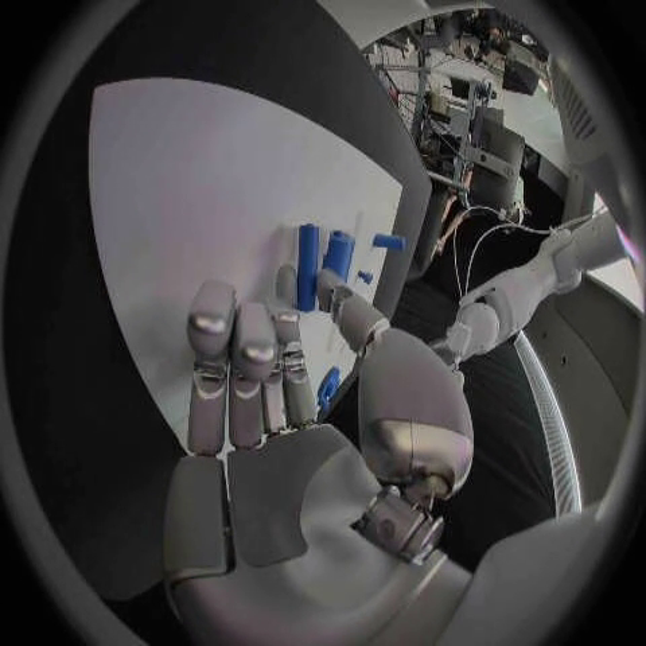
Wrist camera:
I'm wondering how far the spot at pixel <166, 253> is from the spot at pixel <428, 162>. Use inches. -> 59.7 in
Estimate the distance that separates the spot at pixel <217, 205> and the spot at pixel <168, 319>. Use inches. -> 2.3 in
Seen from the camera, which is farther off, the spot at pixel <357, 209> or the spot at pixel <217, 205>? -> the spot at pixel <357, 209>
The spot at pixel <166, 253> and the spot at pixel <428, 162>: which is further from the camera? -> the spot at pixel <428, 162>
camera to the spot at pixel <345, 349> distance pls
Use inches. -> 14.1 in
